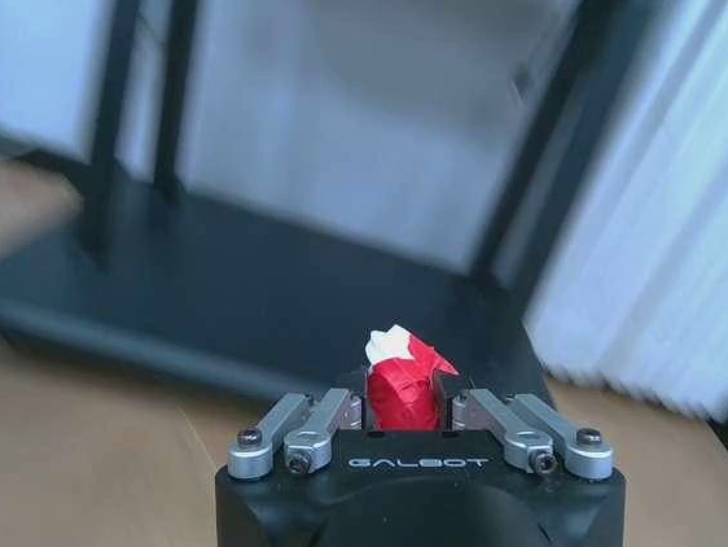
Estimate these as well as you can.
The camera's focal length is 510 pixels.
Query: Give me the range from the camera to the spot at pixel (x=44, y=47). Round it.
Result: 0.85 m.
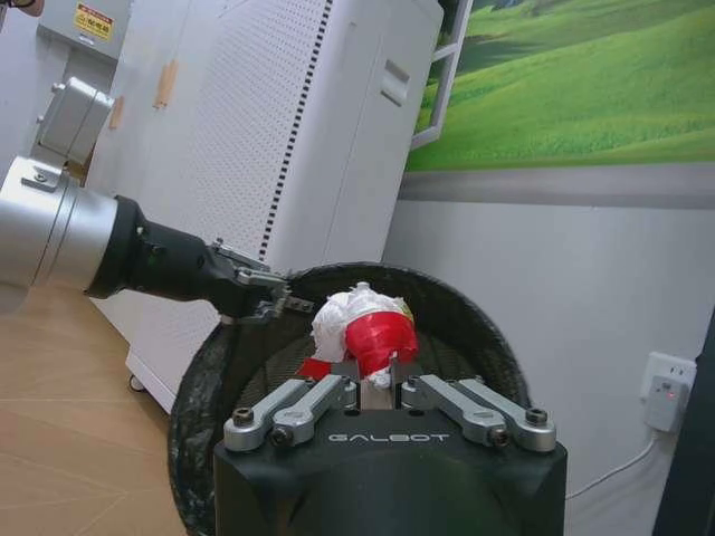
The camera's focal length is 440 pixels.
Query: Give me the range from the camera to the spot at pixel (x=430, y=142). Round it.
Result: 1.22 m.
